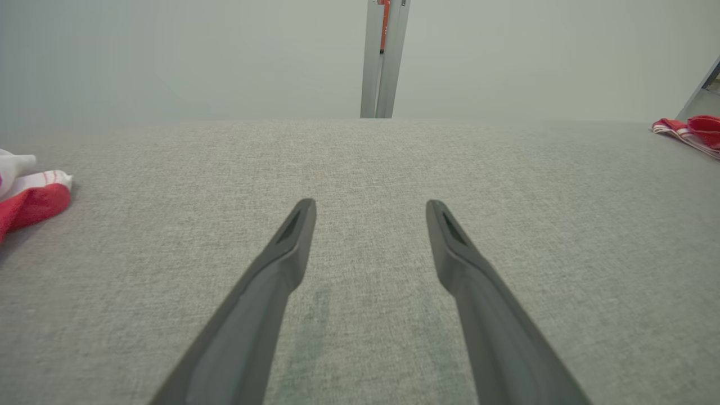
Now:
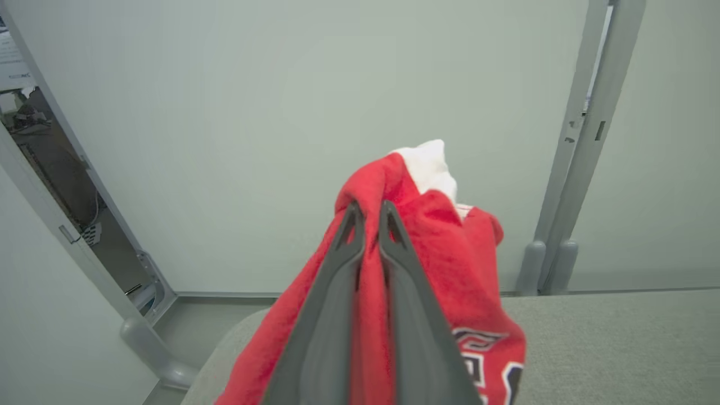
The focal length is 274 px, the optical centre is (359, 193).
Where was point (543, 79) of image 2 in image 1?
out of view
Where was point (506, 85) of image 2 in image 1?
out of view
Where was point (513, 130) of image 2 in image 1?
out of view
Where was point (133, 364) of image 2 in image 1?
out of view
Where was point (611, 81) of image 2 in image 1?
out of view
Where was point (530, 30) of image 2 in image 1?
out of view
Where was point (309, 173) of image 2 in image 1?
[81, 34]
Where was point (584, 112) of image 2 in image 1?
out of view
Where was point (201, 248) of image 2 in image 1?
out of view
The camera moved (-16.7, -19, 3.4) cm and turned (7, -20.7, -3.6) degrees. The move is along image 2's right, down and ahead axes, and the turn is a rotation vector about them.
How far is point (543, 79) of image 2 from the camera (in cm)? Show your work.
Same point in image 1: out of view, so can't triangulate
Depth by eye ≈ 41.8 cm
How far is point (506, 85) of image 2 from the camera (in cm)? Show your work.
Same point in image 1: out of view, so can't triangulate
Depth by eye ≈ 43.0 cm
